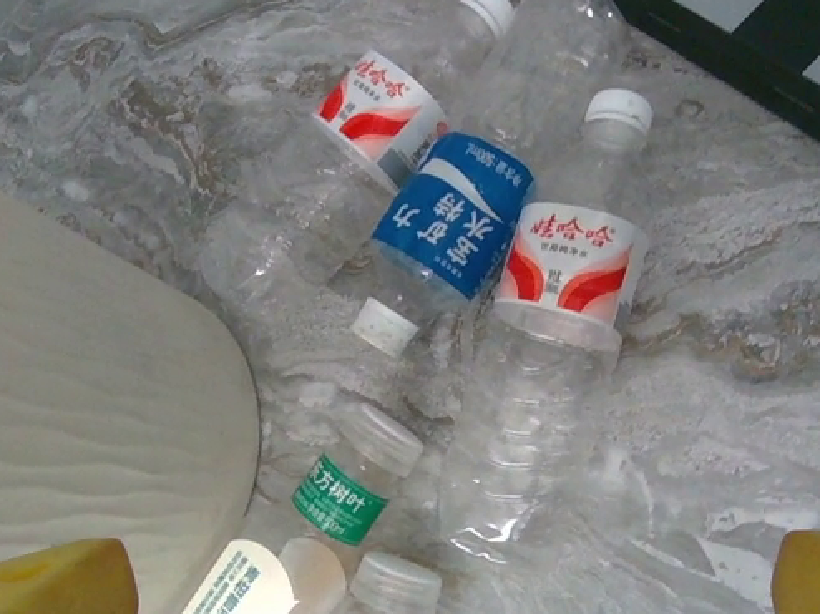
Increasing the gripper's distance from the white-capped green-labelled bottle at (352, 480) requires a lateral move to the right.
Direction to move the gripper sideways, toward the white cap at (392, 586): left.
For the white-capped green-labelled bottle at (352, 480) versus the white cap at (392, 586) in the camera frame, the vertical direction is up.
